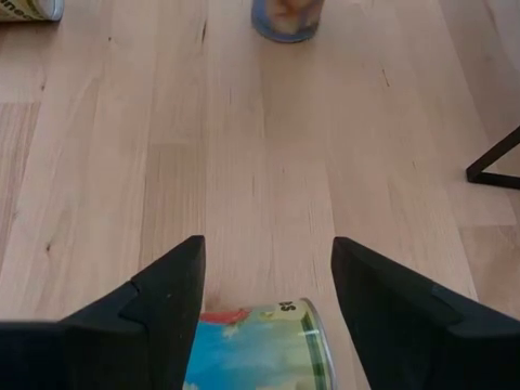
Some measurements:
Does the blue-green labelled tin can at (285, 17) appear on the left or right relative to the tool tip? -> right
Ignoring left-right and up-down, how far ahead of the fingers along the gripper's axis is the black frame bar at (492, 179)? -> 16.7 cm
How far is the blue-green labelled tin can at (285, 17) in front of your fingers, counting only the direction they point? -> 25.4 cm
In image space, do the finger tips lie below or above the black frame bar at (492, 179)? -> below
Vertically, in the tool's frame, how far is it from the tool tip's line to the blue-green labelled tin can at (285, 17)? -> 9.4 cm up
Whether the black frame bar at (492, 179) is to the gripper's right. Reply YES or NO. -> YES
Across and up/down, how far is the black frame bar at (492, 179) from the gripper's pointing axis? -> 19.0 cm right and 2.9 cm down
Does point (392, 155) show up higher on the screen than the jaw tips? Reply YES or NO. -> YES
